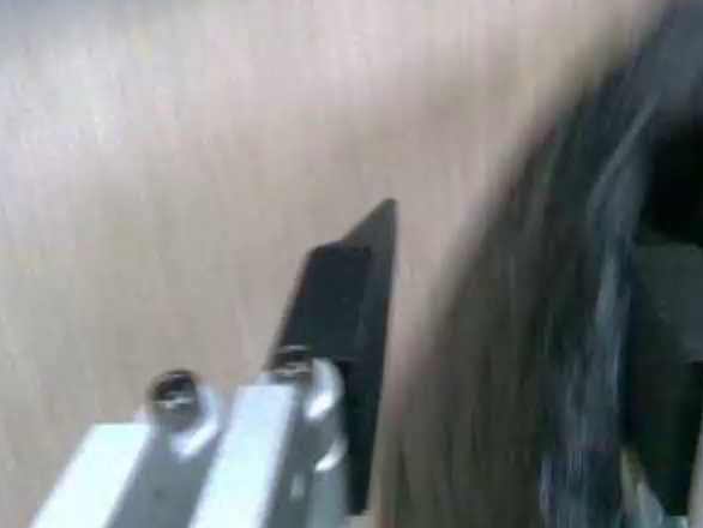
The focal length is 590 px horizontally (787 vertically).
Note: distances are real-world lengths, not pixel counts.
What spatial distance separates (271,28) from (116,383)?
0.23m

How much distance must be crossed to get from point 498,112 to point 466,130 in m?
0.03

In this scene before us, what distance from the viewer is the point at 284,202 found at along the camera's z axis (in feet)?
1.53

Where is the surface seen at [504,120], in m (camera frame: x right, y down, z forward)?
(0.133, -0.093, 0.493)

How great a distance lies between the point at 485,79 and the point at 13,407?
38.9 cm

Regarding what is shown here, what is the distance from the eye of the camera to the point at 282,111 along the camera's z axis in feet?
1.62

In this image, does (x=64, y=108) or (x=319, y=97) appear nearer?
(x=64, y=108)

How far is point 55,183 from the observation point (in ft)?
1.46

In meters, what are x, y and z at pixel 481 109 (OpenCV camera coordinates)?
(0.116, -0.103, 0.507)

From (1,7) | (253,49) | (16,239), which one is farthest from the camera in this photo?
(253,49)

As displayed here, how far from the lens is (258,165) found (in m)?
0.48

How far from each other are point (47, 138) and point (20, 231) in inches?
2.12

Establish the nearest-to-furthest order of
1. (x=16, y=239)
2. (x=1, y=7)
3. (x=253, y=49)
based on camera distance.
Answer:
(x=1, y=7), (x=16, y=239), (x=253, y=49)

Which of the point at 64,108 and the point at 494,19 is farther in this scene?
the point at 494,19

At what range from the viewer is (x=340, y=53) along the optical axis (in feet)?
1.72

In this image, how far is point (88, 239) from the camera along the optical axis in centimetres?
43.5

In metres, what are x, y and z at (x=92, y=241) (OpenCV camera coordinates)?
(-0.174, -0.012, 0.434)

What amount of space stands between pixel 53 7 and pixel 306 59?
192mm

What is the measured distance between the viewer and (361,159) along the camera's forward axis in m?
0.49

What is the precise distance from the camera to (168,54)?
1.480 feet

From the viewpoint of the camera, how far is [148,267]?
432mm

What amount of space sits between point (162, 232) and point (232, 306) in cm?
6.7

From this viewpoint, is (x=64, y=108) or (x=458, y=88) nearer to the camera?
(x=64, y=108)
